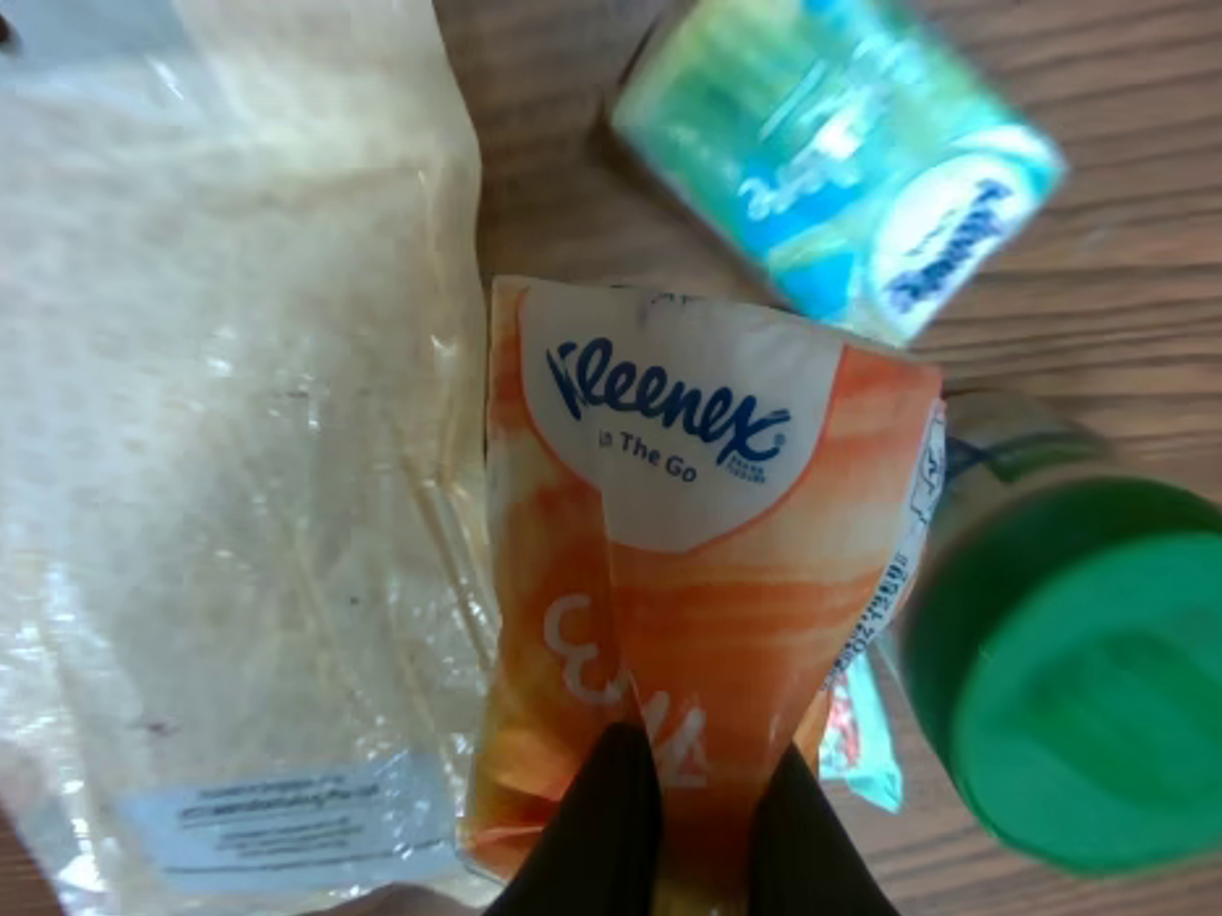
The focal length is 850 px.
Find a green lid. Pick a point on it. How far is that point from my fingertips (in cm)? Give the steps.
Where the fingertips would meet: pixel (680, 774), depth: about 9.5 cm
Green lid: pixel (1123, 663), depth: about 13.2 cm
Ahead = object depth - fingertip depth = 13.2 - 9.5 = 3.7 cm
Right of the fingertips: about 6.9 cm
Down from the fingertips: about -0.4 cm
Straight-line distance = sqrt(ahead^2 + right^2 + down^2) = sqrt(3.7^2 + 6.9^2 + (-0.4)^2) = 7.8 cm
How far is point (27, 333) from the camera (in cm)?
15.7
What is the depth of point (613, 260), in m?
0.19
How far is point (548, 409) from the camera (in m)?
0.09
